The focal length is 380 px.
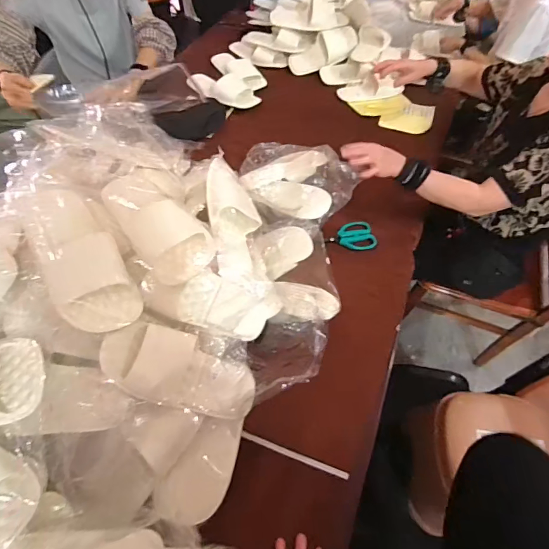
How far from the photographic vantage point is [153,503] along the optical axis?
55.3cm

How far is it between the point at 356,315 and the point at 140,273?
1.387ft

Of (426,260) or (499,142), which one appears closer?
(499,142)

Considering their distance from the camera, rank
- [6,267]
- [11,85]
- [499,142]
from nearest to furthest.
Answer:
[6,267] < [11,85] < [499,142]

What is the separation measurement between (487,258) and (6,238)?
3.863ft

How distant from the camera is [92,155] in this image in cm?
61.7

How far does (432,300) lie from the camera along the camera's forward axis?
166.9 centimetres

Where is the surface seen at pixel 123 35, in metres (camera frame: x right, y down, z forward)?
(-0.495, -0.781, 1.259)

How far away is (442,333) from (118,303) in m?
1.44

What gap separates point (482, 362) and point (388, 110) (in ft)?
3.33

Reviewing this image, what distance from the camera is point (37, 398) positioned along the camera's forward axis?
1.555 ft

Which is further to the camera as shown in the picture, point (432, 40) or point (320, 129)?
point (432, 40)

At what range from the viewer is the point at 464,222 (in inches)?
45.41

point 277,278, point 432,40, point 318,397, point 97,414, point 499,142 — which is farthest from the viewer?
point 432,40

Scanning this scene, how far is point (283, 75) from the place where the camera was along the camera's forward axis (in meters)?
1.33

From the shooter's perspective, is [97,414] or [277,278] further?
[277,278]

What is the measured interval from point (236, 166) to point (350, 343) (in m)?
0.59

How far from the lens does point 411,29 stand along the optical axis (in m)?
1.77

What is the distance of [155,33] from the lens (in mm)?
1195

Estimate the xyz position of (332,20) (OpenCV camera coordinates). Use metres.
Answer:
(0.197, -0.864, 1.310)

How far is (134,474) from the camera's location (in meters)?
0.55

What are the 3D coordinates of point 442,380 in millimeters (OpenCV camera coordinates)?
(499, 316, 1145)

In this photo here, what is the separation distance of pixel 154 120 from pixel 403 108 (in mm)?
793
